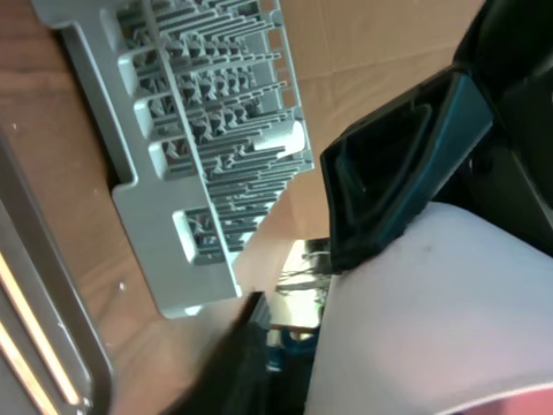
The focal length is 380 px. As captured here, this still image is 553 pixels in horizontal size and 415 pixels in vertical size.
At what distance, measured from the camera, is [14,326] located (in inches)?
11.09

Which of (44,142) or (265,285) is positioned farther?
(265,285)

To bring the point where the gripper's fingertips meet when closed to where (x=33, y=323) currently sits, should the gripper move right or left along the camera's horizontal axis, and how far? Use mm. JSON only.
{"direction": "left", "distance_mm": 189}

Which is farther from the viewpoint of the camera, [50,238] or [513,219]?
[50,238]

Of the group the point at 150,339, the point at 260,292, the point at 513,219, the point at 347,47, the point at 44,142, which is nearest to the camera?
the point at 513,219

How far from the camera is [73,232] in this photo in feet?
1.126

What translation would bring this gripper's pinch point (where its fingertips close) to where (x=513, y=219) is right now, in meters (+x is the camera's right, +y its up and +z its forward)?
(0.091, 0.029, 0.051)

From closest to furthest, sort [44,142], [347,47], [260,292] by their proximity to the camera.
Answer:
[44,142], [260,292], [347,47]

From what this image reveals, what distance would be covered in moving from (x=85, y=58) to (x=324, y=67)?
584mm

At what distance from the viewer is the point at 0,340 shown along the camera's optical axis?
0.272 meters

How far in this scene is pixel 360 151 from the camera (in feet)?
0.468

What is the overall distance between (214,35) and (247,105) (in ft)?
0.514

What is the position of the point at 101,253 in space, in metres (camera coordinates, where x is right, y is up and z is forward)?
(-0.167, -0.044, 0.371)

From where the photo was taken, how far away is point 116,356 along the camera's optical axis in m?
0.371

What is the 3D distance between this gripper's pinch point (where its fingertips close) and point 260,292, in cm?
63.9

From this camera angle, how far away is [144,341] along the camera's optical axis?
41.0 centimetres

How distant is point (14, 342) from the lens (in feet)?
0.919

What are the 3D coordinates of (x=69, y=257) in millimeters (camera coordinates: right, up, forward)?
(-178, -43, 336)

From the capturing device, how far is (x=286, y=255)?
2.948ft

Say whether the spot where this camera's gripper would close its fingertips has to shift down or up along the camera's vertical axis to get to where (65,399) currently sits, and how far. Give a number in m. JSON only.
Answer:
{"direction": "down", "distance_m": 0.120}

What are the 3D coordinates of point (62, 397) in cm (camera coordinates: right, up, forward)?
(-17.0, -15.1, 30.9)

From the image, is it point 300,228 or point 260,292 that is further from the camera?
point 300,228

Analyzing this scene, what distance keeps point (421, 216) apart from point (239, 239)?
0.363 m

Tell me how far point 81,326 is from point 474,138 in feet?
1.110

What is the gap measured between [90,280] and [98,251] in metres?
0.028

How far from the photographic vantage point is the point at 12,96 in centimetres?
30.6

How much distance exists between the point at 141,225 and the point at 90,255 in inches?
2.28
